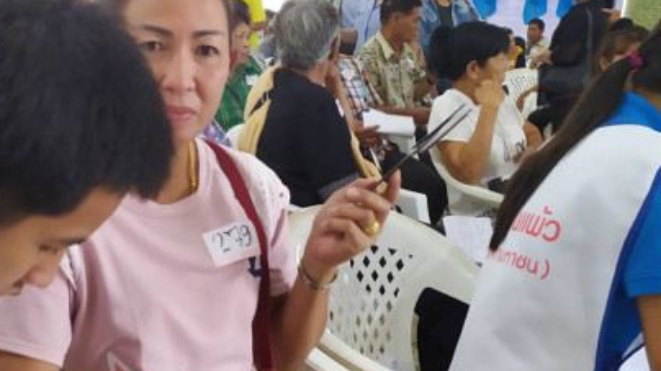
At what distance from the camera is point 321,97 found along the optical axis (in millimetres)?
2906

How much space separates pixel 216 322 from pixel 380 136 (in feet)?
9.32

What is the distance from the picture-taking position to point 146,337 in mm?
1264

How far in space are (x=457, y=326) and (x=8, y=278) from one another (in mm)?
1666

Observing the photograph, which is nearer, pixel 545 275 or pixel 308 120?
pixel 545 275

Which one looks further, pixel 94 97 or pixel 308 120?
pixel 308 120

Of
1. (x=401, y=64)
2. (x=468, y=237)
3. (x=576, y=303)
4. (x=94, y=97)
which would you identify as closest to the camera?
(x=94, y=97)

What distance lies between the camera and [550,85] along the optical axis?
5328 mm

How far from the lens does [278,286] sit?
4.98 feet

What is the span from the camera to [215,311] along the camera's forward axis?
4.47 feet

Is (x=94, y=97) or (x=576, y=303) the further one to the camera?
(x=576, y=303)

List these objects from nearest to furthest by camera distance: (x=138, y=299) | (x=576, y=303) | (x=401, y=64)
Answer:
(x=138, y=299) → (x=576, y=303) → (x=401, y=64)

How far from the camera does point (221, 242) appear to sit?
4.55ft

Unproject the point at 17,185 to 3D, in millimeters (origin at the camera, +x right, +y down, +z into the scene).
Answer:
(-257, -1, 702)

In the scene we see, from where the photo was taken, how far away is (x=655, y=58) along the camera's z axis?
1760 mm

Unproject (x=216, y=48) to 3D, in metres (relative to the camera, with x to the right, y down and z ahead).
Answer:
(-0.18, -0.21, 1.37)

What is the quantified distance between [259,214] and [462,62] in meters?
2.46

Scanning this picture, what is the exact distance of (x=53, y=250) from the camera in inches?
30.9

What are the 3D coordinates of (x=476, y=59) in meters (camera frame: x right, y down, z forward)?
(0.59, -0.51, 3.76)

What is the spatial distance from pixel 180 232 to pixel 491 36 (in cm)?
267

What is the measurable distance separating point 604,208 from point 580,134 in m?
0.23

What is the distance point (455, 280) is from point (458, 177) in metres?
1.46

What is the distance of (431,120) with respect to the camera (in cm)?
375
